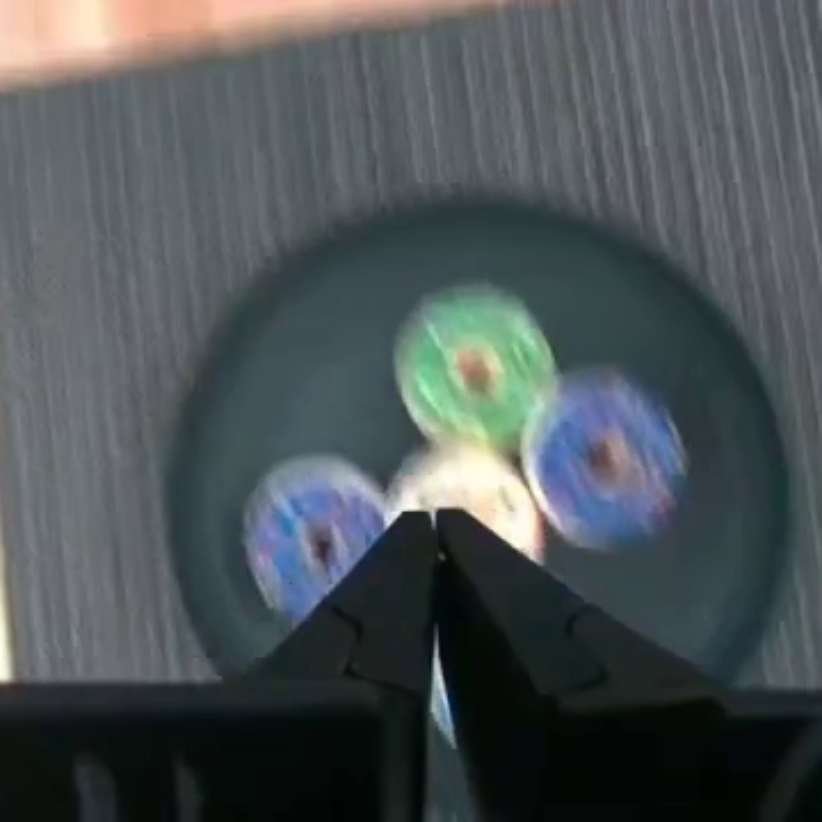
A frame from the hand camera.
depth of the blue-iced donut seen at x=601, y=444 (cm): 24.0
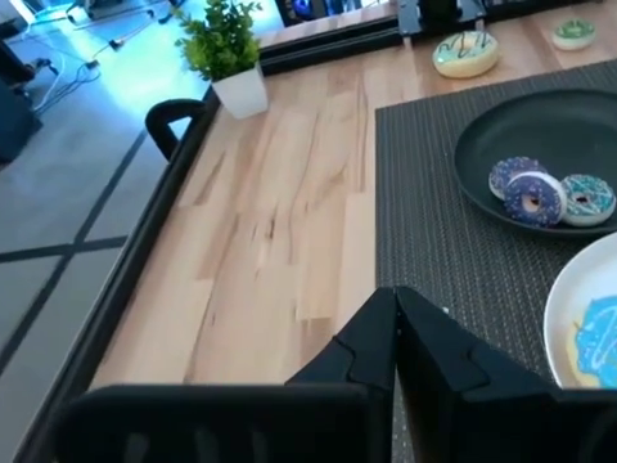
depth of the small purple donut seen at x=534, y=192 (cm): 32.5
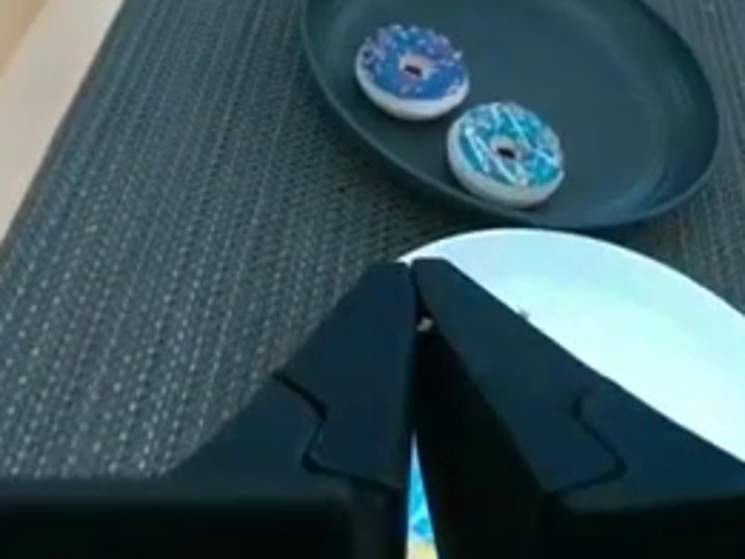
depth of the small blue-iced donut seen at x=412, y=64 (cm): 40.5
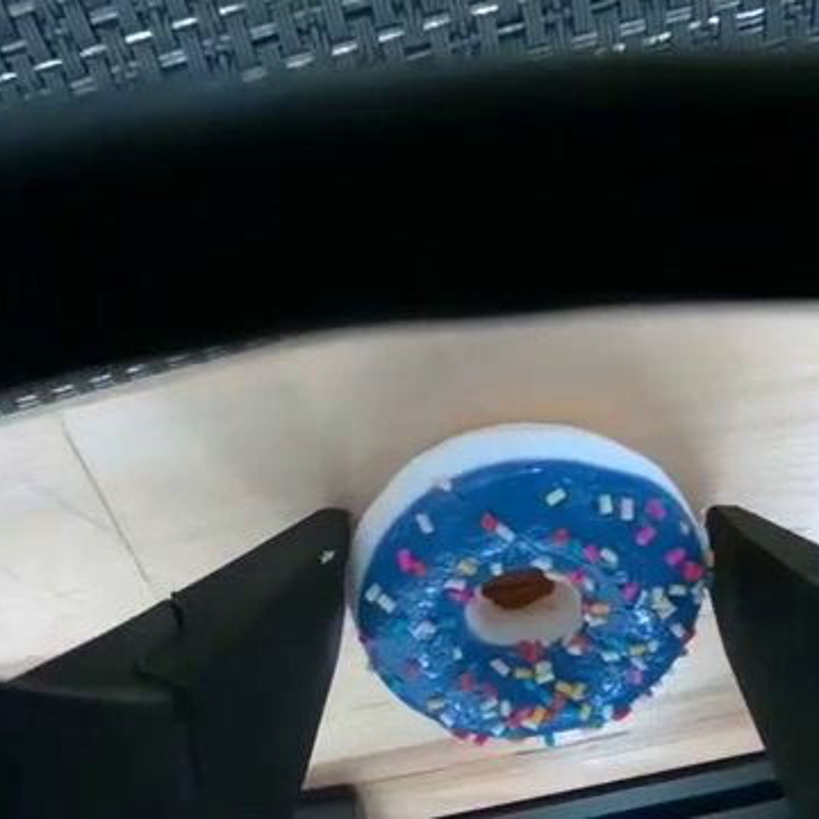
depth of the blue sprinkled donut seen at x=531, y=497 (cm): 9.2
